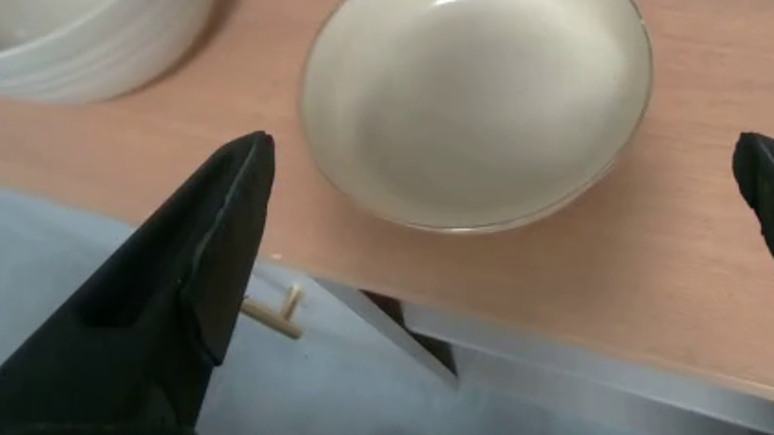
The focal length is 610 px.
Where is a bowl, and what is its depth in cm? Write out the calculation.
Location: (476, 74)
Edge pixels: (303, 85), (651, 85)
Span in the image = 651 - 303 = 348 px
True span ≈ 14.2 cm
Depth = focal length * true span / span in the image = 610 * 14.2 / 348 = 24.9 cm
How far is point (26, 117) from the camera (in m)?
0.284
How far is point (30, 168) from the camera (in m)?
0.267
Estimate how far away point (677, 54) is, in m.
0.251
